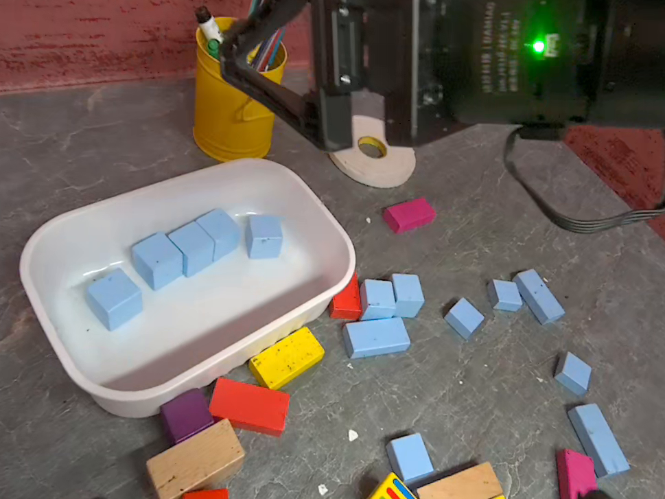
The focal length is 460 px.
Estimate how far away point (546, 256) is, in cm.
60.1
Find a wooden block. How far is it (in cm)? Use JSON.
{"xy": [198, 462], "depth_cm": 31.8}
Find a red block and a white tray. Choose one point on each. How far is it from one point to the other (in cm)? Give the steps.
Red block: at (249, 405), depth ≈ 36.6 cm
White tray: at (222, 314), depth ≈ 42.0 cm
Offset in the image plane ≈ 7.1 cm
Depth offset = 42.0 - 36.6 = 5.4 cm
Straight-line distance = sqrt(offset in the image plane^2 + depth offset^2) = sqrt(7.1^2 + 5.4^2) = 8.9 cm
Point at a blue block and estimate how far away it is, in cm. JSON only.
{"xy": [601, 448], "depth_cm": 43.6}
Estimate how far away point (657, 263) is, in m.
0.664
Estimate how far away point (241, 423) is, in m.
0.360
